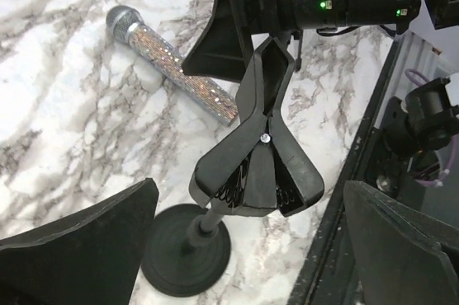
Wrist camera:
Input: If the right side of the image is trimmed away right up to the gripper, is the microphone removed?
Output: no
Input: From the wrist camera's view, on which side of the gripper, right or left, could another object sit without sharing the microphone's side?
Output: right
